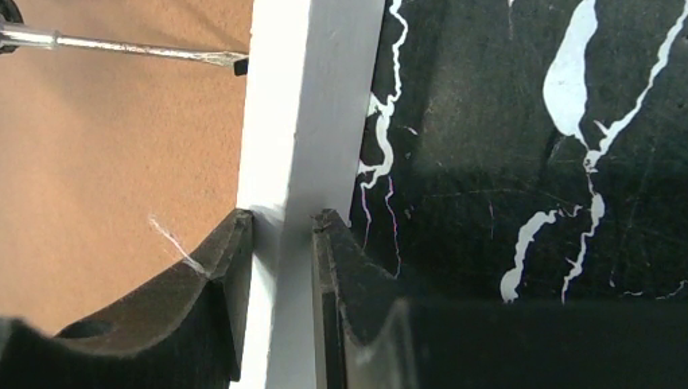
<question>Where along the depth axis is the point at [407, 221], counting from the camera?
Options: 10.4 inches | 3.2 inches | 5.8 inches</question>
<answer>5.8 inches</answer>
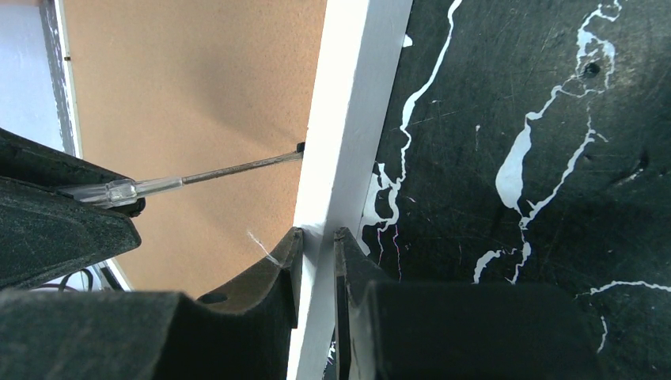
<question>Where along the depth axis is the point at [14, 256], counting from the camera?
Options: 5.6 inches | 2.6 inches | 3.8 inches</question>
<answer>3.8 inches</answer>
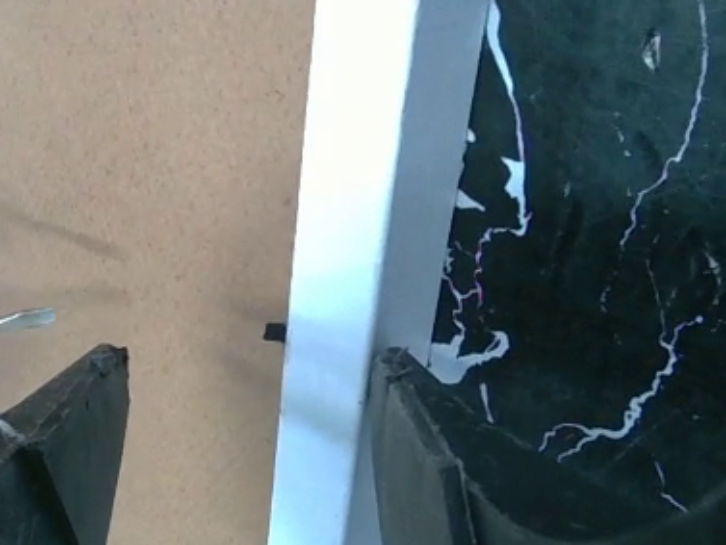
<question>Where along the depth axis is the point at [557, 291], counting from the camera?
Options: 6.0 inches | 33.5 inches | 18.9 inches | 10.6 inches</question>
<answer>6.0 inches</answer>
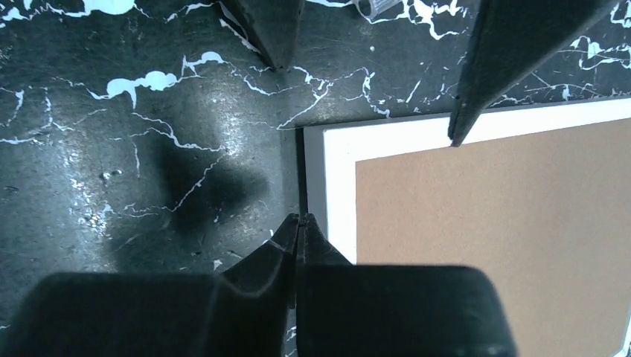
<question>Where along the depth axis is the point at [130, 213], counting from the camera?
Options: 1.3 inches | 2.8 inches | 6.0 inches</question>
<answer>6.0 inches</answer>
